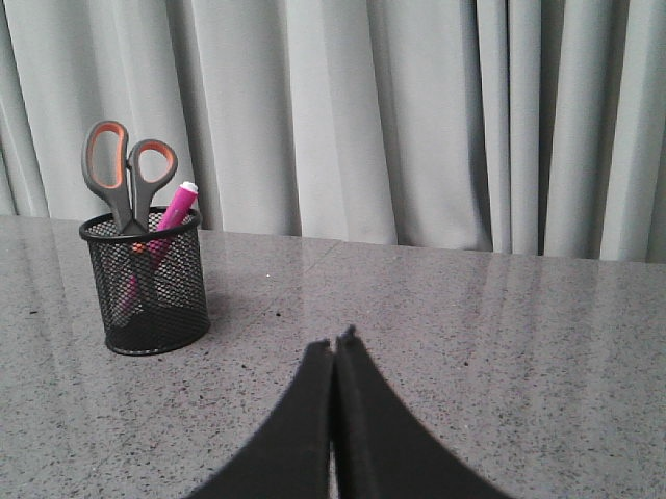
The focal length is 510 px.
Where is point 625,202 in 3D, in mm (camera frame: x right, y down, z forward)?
(315, -40, 560)

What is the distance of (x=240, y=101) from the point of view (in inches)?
26.16

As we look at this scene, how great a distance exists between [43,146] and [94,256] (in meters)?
0.487

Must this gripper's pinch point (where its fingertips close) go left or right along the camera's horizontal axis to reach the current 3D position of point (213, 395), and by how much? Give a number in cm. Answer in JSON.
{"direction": "left", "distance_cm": 8.2}

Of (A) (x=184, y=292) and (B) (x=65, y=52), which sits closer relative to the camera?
(A) (x=184, y=292)

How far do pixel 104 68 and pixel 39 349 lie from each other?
495 mm

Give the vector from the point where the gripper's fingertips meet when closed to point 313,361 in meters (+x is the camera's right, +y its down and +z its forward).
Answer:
(-0.005, -0.008, -0.017)

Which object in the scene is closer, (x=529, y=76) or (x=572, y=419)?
(x=572, y=419)

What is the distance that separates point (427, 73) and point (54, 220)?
0.596m

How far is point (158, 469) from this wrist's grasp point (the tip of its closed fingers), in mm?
205

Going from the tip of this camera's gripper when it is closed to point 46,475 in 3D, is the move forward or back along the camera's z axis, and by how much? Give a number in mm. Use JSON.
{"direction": "forward", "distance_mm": 156}

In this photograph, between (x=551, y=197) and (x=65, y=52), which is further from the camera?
(x=65, y=52)

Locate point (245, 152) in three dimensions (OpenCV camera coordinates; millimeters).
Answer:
(-123, -116, 684)

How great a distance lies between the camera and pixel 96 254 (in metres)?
0.385

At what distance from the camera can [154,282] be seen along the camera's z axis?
39.4 cm

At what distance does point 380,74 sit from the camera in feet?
2.034

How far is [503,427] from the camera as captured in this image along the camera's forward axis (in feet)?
0.986

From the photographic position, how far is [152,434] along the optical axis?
30.2cm

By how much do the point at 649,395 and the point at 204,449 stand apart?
0.276 m

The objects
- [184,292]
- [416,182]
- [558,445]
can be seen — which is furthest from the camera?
[416,182]

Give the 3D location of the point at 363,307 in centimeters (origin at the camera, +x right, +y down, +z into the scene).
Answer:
(2.5, 6.3, 47.0)

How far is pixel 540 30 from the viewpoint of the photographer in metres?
0.550

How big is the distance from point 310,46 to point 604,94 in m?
0.331

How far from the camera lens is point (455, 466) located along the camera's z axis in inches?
2.62

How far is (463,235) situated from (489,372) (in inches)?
12.51

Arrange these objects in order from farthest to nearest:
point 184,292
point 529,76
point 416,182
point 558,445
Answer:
point 416,182 > point 529,76 > point 184,292 > point 558,445

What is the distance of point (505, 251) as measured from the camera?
2.029 ft
